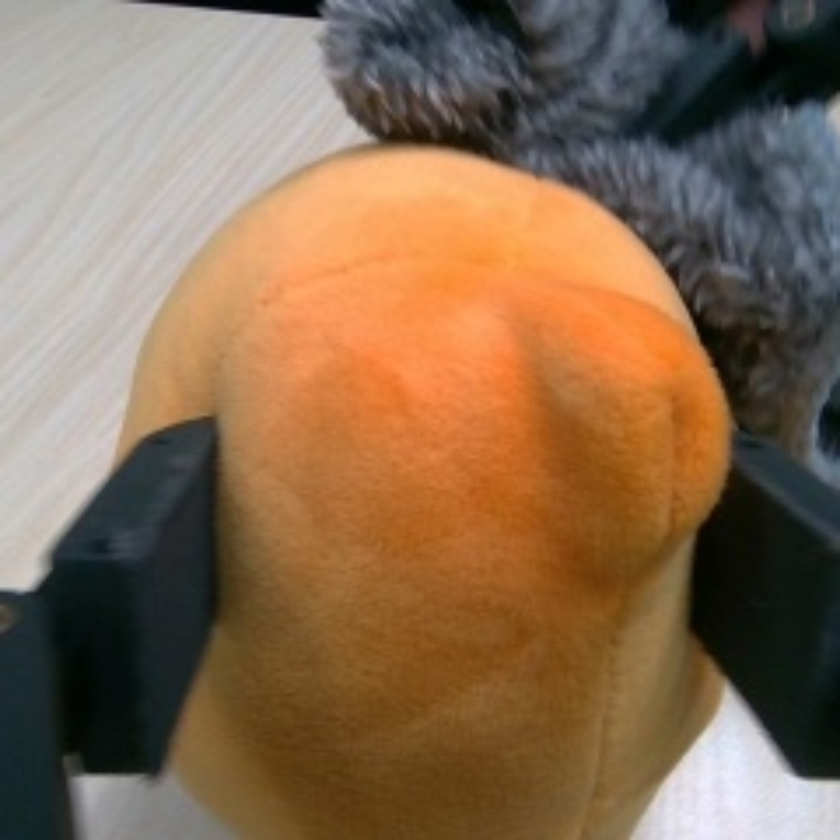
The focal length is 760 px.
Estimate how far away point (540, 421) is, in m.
0.07
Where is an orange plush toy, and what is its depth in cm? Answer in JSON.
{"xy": [421, 327], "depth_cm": 7.7}
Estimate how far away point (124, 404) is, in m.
0.24
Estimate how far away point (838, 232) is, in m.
0.12
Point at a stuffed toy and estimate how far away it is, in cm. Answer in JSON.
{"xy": [519, 78], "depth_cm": 11.9}
